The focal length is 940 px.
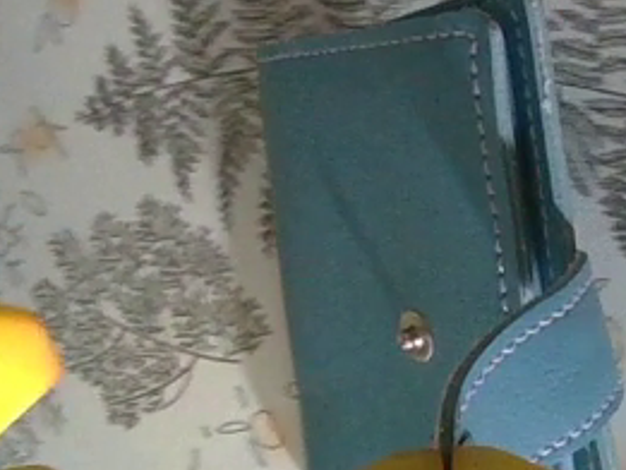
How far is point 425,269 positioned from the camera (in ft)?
0.488

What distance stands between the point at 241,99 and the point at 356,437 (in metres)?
0.078

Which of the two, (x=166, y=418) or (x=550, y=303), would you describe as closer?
(x=550, y=303)

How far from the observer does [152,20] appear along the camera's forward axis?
22.1cm

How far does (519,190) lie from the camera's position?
131mm

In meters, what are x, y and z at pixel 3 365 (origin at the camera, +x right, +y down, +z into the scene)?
(-0.059, 0.024, 0.192)

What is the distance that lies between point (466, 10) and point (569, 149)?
0.154 feet

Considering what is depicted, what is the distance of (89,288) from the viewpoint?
0.806 ft

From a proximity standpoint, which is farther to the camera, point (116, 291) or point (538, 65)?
point (116, 291)

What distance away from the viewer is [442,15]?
0.436 ft

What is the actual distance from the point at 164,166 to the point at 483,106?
4.36 inches

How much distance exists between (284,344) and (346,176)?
0.207 ft

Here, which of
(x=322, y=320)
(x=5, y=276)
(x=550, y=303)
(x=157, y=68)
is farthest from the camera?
(x=5, y=276)

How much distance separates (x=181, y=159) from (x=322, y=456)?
0.077 meters

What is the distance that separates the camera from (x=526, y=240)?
0.132m

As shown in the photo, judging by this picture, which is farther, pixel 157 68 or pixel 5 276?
pixel 5 276

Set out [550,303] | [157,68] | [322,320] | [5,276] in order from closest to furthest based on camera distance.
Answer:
[550,303], [322,320], [157,68], [5,276]

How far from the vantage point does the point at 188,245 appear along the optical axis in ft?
0.735

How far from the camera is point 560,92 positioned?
16.5cm

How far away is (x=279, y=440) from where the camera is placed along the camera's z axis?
0.217 meters

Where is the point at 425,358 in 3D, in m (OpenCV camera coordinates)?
(0.019, 0.020, 0.154)

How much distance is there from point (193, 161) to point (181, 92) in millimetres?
16

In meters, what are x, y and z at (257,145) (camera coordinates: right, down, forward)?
(-0.012, -0.020, 0.208)
